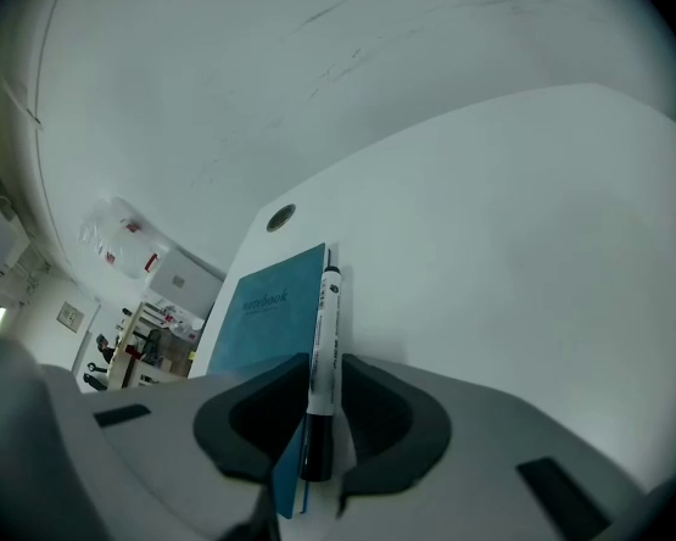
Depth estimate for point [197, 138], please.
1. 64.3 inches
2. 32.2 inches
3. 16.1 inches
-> 3. 16.1 inches
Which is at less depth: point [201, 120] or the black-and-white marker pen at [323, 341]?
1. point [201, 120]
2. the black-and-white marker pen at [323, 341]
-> 2. the black-and-white marker pen at [323, 341]
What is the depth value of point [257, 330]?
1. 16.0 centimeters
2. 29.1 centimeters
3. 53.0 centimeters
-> 1. 16.0 centimeters
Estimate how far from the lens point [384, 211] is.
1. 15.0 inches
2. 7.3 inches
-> 2. 7.3 inches
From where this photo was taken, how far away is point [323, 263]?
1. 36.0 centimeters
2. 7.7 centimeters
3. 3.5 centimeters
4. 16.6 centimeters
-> 4. 16.6 centimeters
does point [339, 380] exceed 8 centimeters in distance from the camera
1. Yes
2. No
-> 1. Yes
